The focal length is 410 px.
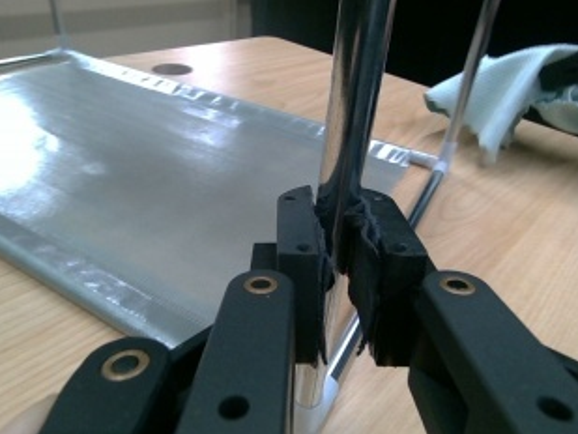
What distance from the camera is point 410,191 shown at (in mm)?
312

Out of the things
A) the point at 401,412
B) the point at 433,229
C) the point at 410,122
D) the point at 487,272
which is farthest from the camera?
the point at 410,122

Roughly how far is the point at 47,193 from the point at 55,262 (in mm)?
74

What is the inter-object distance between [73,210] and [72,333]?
10.1cm

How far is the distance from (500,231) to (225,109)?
27.8cm

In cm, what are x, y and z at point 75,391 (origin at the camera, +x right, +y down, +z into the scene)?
(-2.8, 2.3, 5.3)

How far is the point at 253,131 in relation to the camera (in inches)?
14.83

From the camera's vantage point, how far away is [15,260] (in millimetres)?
219

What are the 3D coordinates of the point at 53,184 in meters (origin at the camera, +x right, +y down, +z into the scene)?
(-0.164, -0.023, 0.281)

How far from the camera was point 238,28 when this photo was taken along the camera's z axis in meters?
1.825

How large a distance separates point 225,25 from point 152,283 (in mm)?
1890

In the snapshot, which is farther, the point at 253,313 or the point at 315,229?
the point at 315,229

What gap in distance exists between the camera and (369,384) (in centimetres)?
17.7

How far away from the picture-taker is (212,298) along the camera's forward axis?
21.0cm

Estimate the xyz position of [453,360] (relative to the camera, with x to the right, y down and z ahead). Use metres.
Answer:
(0.025, 0.022, 0.061)

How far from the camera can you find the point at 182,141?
350 millimetres

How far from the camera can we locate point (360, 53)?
79mm

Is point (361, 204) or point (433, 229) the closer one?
point (361, 204)

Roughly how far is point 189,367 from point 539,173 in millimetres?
383

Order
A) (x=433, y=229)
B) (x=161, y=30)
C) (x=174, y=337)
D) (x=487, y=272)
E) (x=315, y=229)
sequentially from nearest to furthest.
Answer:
(x=315, y=229)
(x=174, y=337)
(x=487, y=272)
(x=433, y=229)
(x=161, y=30)

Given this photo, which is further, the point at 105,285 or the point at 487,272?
the point at 487,272

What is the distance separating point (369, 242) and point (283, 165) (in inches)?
9.76

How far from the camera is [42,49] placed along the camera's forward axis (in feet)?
4.602
